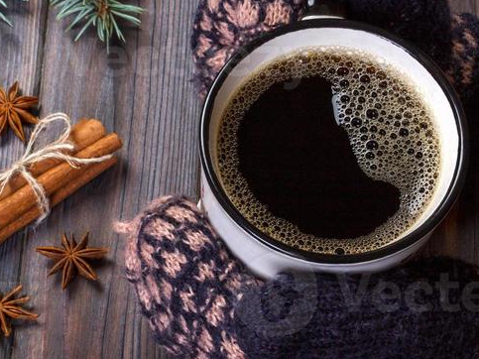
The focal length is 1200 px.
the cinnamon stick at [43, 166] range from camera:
47 cm.
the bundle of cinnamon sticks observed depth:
46 cm.
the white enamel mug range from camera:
41 cm.
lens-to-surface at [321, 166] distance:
42 cm.
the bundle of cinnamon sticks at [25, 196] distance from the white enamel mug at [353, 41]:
14 cm.
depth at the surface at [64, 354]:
47 cm.
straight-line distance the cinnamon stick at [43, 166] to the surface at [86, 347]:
7 cm.
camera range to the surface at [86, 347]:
47 cm.
